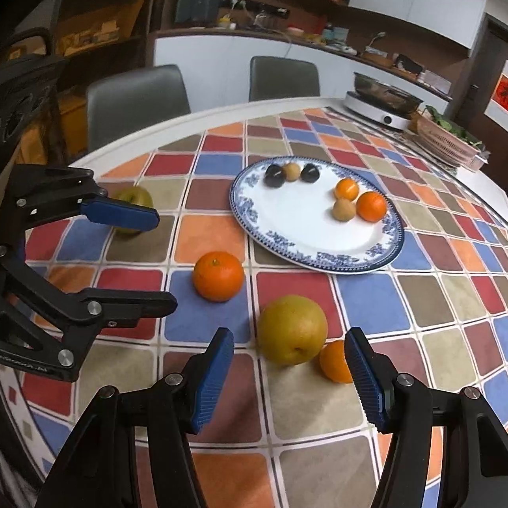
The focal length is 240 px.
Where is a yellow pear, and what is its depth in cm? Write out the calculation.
Location: (292, 330)
Edges: (256, 331), (328, 329)
Apparent size = sqrt((328 - 256)^2 + (331 - 329)^2) = 72 px
True size ≈ 4.7 cm
Depth = focal length * true size / apparent size = 240 * 4.7 / 72 = 15.7 cm
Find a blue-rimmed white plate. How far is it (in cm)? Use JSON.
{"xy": [305, 240], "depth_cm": 24.8}
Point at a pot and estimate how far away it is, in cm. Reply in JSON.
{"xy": [384, 102], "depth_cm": 59.8}
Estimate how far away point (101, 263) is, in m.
0.184
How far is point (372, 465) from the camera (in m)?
0.128
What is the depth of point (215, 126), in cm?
40.4
